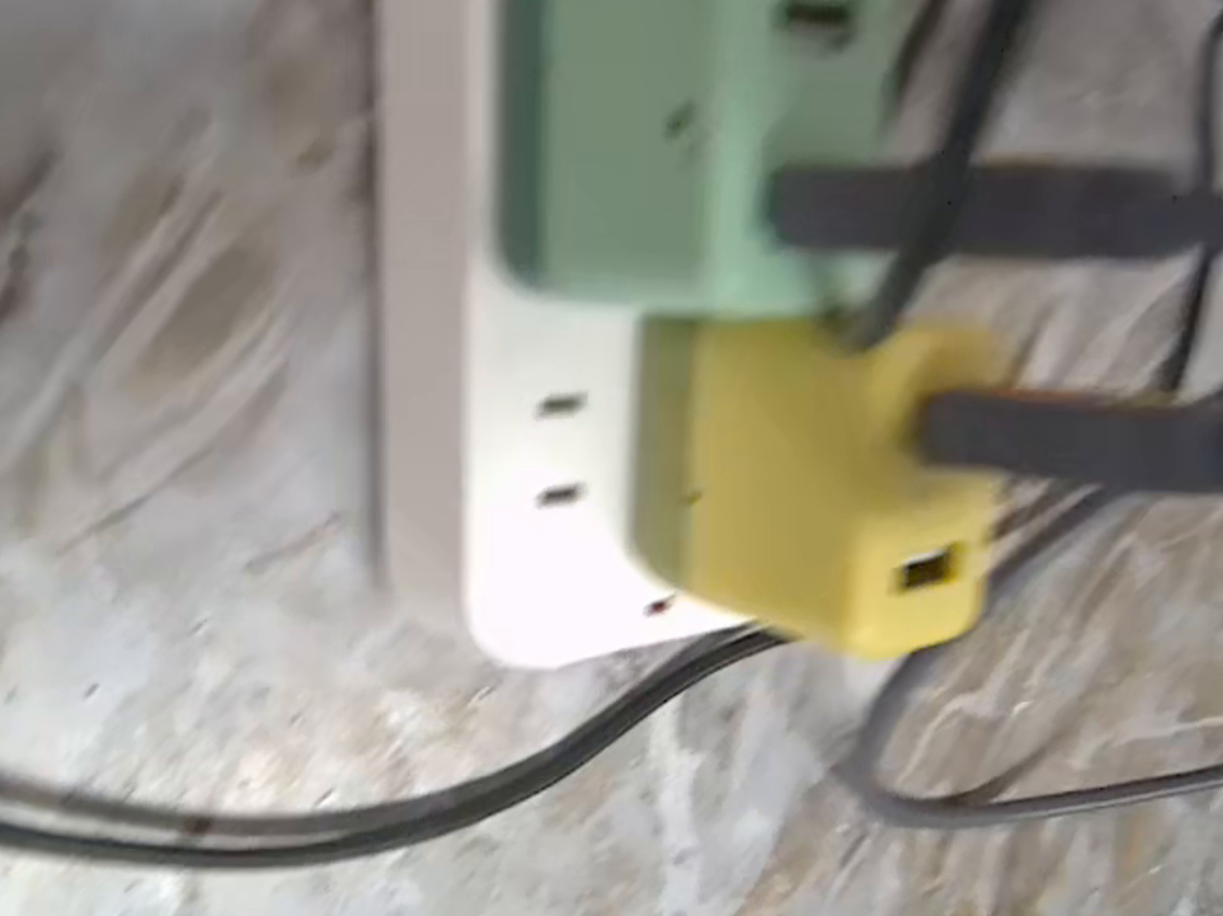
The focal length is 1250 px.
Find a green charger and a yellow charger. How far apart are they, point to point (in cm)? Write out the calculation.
Green charger: pixel (691, 40), depth ≈ 13.6 cm
Yellow charger: pixel (803, 520), depth ≈ 16.4 cm
Gap in the image plane ≈ 5.2 cm
Depth gap = 16.4 - 13.6 = 2.8 cm
Distance = √(gap in the image plane² + depth gap²) = √(5.2² + 2.8²) = 5.9 cm
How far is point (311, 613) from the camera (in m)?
0.20
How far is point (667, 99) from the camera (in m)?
0.14
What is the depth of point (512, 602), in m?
0.19
